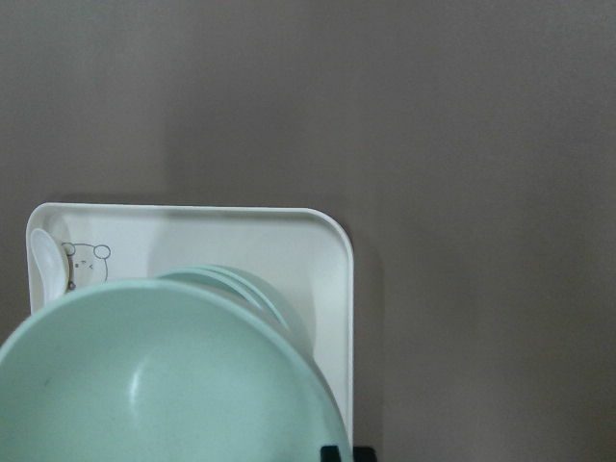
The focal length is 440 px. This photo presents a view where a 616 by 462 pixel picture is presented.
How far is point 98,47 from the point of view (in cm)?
36.0

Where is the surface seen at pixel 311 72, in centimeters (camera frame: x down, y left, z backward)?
(-10.3, -0.1, -29.1)

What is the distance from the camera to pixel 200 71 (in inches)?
12.76

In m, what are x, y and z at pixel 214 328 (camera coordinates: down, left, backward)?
(0.048, 0.046, -0.216)

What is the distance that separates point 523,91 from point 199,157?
21.8 centimetres

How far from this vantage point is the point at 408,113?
0.882 feet

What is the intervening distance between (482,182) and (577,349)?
0.106m

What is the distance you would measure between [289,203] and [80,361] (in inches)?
6.16

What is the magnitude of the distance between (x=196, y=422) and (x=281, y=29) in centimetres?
24.4

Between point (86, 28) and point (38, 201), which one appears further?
point (38, 201)

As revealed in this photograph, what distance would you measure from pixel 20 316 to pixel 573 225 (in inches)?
18.53

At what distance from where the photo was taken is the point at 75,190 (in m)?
0.385

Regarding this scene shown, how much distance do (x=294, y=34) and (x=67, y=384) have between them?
0.794 feet

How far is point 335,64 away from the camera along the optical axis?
284 millimetres

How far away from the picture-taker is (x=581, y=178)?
23.7 centimetres

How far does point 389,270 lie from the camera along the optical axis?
0.927 ft

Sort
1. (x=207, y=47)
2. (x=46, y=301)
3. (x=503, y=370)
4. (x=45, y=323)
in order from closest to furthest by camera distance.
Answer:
(x=45, y=323) < (x=503, y=370) < (x=207, y=47) < (x=46, y=301)

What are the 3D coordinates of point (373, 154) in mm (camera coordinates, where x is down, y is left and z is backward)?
(-47, -41, -279)

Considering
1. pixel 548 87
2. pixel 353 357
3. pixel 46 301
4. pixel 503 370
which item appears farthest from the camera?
pixel 46 301

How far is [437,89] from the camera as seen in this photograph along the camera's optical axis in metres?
0.261

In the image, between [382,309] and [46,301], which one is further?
[46,301]

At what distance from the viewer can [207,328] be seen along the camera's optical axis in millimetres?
216

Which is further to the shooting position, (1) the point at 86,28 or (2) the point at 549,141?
(1) the point at 86,28
